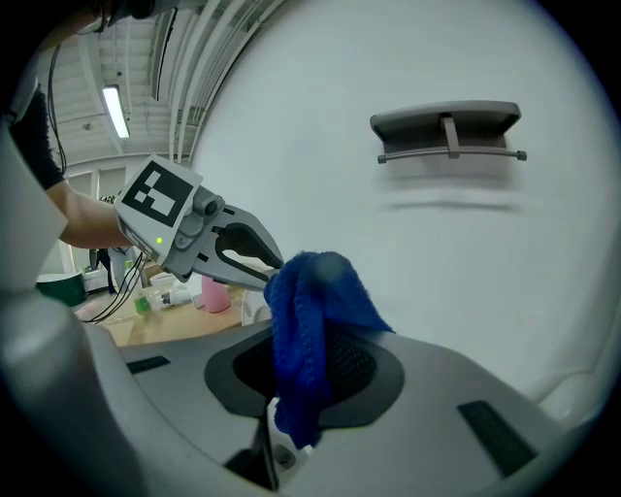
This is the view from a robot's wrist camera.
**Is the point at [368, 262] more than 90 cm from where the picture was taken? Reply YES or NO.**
NO

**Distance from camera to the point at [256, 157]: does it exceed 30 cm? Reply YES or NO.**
YES

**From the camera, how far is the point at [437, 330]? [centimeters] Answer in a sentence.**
It's roughly 27.4 cm from the lens.

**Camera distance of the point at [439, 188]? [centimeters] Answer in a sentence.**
It's about 24.3 cm away.

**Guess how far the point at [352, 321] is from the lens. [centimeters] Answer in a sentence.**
I'd estimate 8.4 cm.

